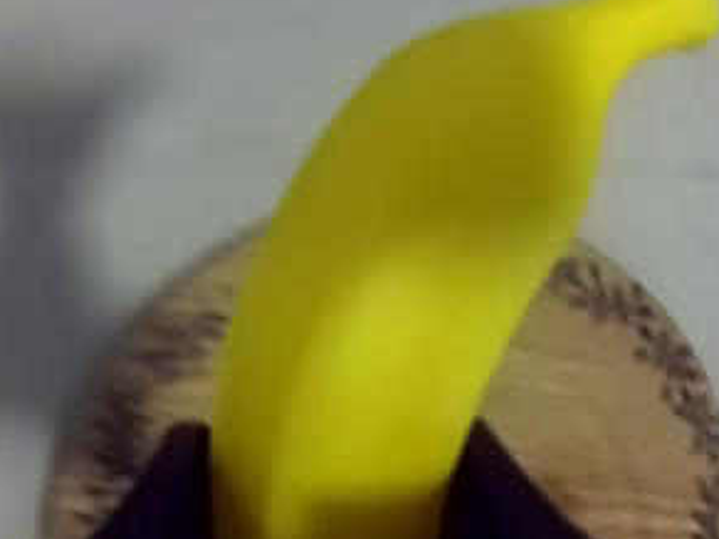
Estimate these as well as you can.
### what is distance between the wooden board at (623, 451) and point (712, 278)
10.2cm

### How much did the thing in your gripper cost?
Can't tell from a photo.

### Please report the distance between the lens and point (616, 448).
43.9cm

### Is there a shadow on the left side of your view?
Yes, there is a grey shadow on the left.

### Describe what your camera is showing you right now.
A yellow banana fills the middle of the view, close to the camera and between two dark gripper fingers. Behind it is a round wooden piece with a dark pattern around its edge, resting on a pale surface. A soft grey shadow falls on the left, and the picture is rather blurry.

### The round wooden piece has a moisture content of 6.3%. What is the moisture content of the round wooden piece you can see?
6.3%

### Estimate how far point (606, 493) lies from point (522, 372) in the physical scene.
7.3cm

